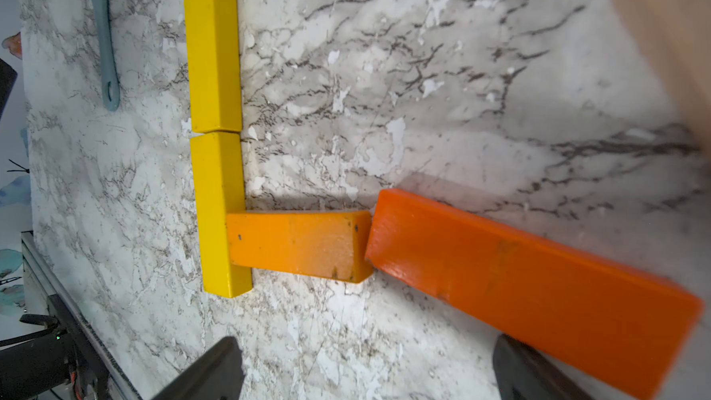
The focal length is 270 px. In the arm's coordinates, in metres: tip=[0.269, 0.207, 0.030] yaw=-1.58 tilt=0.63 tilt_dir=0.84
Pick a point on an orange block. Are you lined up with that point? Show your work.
Orange block: at (612, 318)
Spot straight below the gripper: (395, 318)
Error right in the image ≈ 0.069 m
Error up in the image ≈ 0.024 m
Image right, in the arm's axes = (cos(yaw), sin(yaw)) = (cos(-1.58), sin(-1.58)) = (-0.009, -1.000)
Image up, in the arm's axes = (-sin(yaw), cos(yaw)) = (1.000, -0.009)
Move = error right · image right + error up · image up = 0.069 · (-0.009, -1.000) + 0.024 · (1.000, -0.009) = (0.023, -0.069) m
Goal = tip + move = (0.269, 0.207) + (0.023, -0.069) = (0.292, 0.138) m
Distance to move = √(0.023² + (-0.069)²) = 0.073 m
Lined up (within 0.02 m)? 0.073 ≥ 0.02, so no
